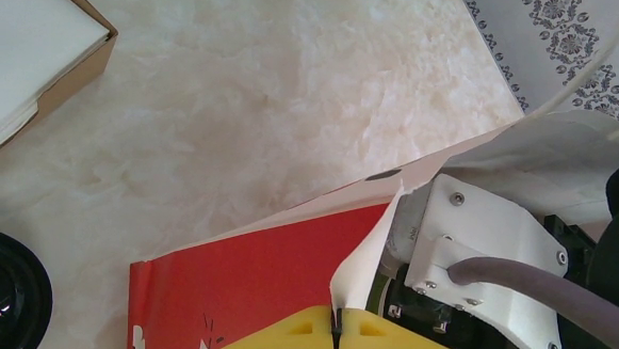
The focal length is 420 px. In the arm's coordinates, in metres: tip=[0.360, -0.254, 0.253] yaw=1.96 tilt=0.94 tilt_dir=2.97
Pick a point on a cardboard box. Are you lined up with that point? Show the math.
Cardboard box: pixel (93, 64)
Spot straight below the gripper: (135, 312)
Offset right in the image ≈ -0.046 m
Offset up in the image ≈ 0.151 m
Image right, in the arm's axes = (cos(yaw), sin(yaw)) = (cos(1.96), sin(1.96)) = (-0.379, 0.925)
Image up, in the arm's axes = (-sin(yaw), cos(yaw)) = (-0.925, -0.379)
Move = offset right × image right + offset up × image up = -0.046 × (-0.379, 0.925) + 0.151 × (-0.925, -0.379) = (-0.122, -0.100) m
New position = tip + move = (0.360, -0.254) + (-0.122, -0.100) = (0.238, -0.354) m
Distance to move = √((-0.122)² + (-0.100)²) = 0.158 m
Lined up (within 0.02 m)? 0.158 ≥ 0.02, so no
